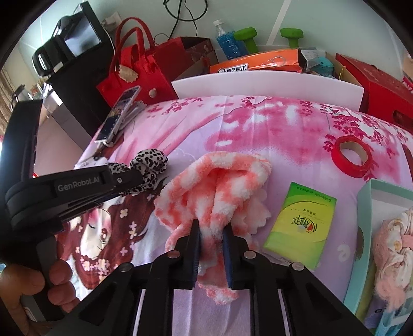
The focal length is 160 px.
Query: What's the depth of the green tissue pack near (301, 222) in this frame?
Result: About 10.2 cm
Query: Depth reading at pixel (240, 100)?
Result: About 24.1 cm
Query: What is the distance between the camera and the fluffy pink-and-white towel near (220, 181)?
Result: About 11.3 cm
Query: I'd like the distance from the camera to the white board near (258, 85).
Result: About 24.3 cm
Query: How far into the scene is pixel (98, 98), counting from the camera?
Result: About 41.5 cm
